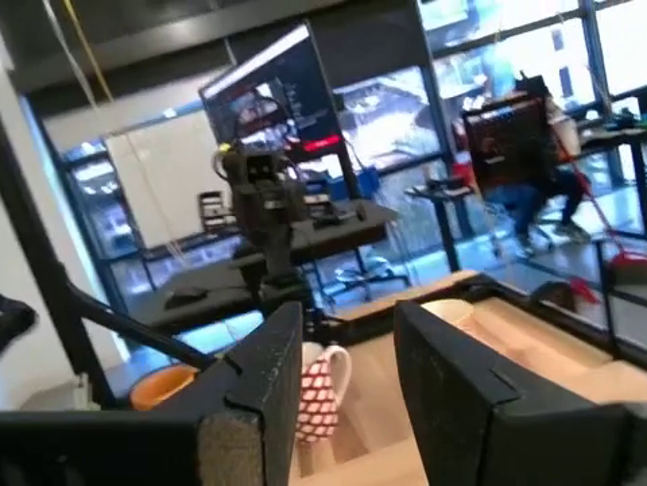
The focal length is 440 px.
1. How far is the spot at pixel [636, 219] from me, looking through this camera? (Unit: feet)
I'd estimate 11.3 ft.
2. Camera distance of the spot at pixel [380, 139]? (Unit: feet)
About 12.3 ft.
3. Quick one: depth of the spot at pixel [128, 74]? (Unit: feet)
Approximately 10.3 ft.
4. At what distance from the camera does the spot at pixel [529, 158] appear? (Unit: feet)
It's roughly 8.5 ft from the lens.
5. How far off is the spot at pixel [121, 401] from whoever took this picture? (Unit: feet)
The depth is 2.5 ft.
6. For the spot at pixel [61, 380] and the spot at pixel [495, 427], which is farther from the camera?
My answer is the spot at pixel [61, 380].
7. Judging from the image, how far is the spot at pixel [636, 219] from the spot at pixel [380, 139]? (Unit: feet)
Somewhere around 6.8 ft.
